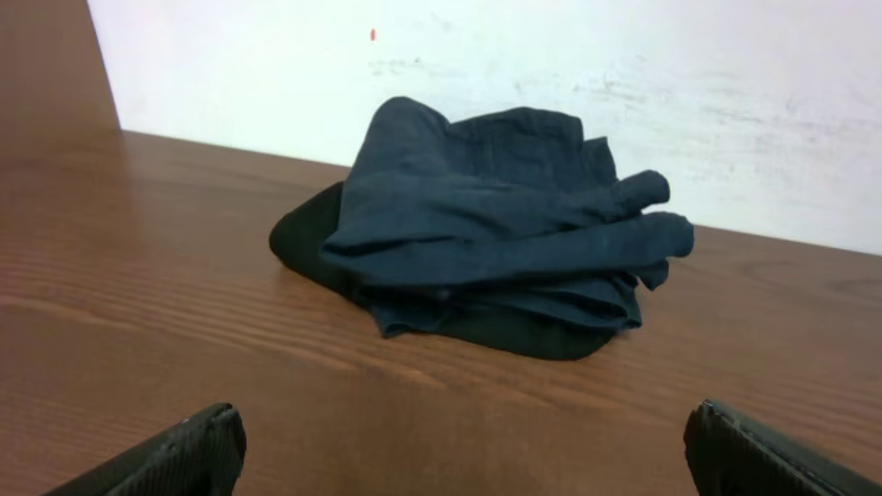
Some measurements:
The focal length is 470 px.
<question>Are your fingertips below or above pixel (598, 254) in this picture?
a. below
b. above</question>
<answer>a</answer>
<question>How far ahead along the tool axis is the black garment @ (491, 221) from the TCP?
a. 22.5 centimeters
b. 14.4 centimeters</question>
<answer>a</answer>
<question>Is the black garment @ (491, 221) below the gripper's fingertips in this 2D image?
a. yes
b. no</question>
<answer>b</answer>
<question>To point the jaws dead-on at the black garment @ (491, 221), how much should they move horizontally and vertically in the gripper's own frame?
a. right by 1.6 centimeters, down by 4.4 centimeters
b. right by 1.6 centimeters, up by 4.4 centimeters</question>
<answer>a</answer>
